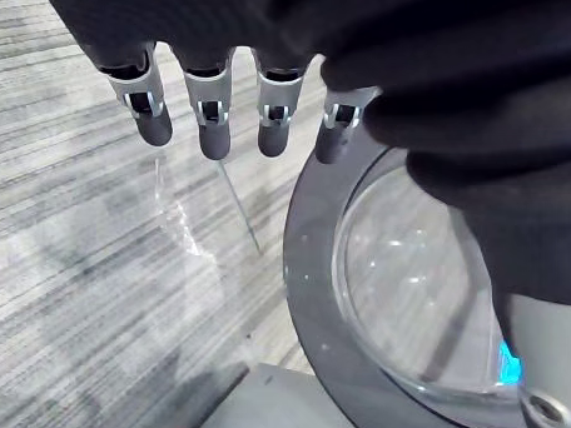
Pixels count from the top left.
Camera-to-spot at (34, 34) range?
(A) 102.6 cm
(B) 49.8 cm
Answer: B
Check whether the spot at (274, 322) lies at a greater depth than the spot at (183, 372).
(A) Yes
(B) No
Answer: A
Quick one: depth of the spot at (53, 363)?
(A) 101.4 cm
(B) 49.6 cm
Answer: B
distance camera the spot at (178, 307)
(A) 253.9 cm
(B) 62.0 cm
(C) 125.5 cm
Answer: B
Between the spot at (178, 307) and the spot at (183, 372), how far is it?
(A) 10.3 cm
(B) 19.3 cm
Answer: A
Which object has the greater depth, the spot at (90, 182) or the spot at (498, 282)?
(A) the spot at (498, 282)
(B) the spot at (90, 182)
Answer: B
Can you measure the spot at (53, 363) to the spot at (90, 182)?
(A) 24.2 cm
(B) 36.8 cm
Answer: A
